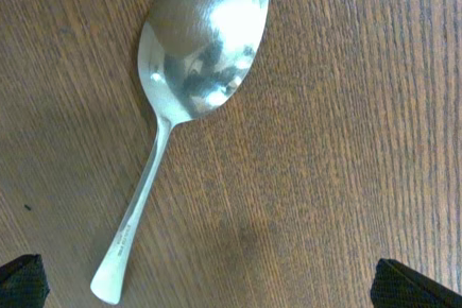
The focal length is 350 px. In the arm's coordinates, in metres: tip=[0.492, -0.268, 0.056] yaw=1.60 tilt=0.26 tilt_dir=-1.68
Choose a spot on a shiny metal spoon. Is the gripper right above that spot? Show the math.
Shiny metal spoon: pixel (205, 22)
Where the gripper would land: (242, 177)
Error right in the image ≈ -0.016 m
Error up in the image ≈ 0.062 m
Image right, in the arm's axes = (cos(yaw), sin(yaw)) = (cos(1.60), sin(1.60)) = (-0.029, 1.000)
Image up, in the arm's axes = (-sin(yaw), cos(yaw)) = (-1.000, -0.029)
Move = error right × image right + error up × image up = -0.016 × (-0.029, 1.000) + 0.062 × (-1.000, -0.029) = (-0.062, -0.018) m
Target = tip + move = (0.492, -0.268) + (-0.062, -0.018) = (0.430, -0.286) m
Distance to move = √((-0.062)² + (-0.018)²) = 0.065 m
Lined up (within 0.02 m)? 0.065 ≥ 0.02, so no
